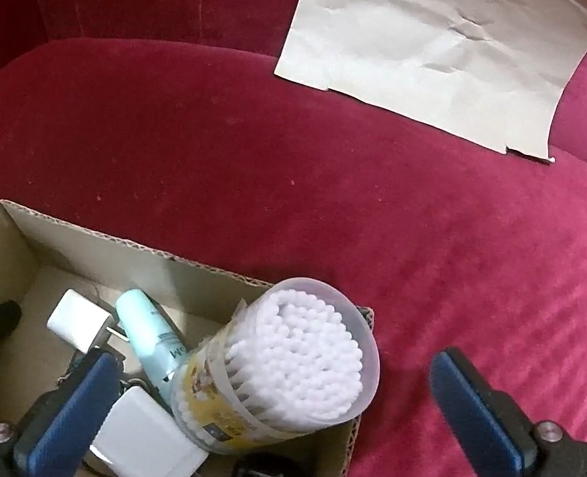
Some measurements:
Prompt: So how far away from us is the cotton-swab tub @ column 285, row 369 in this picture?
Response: 12.2 centimetres

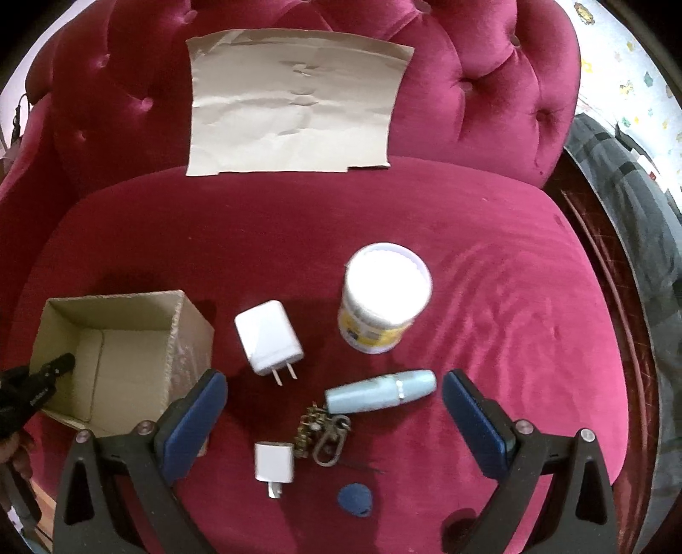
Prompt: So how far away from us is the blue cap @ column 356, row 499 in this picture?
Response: 15.8 centimetres

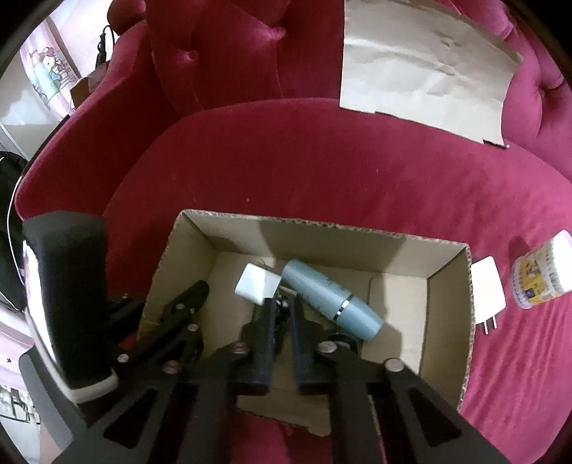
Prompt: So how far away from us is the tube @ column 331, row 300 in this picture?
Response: 14.9 centimetres

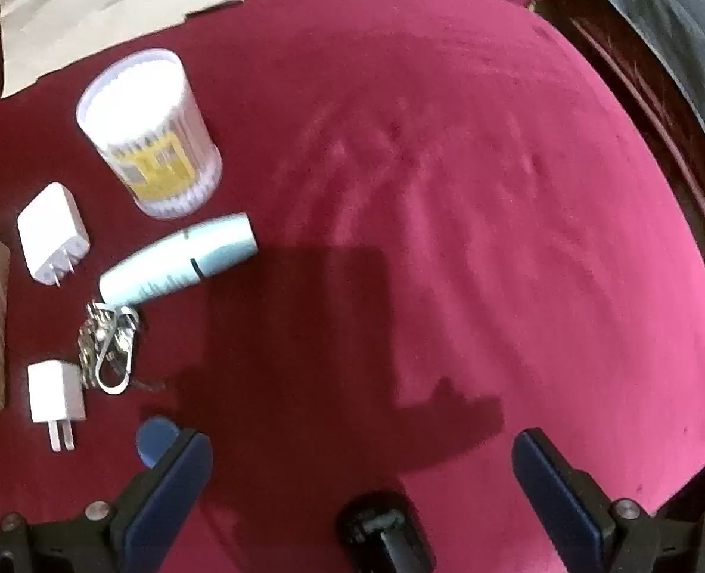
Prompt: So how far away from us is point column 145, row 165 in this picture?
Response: 14.5 centimetres

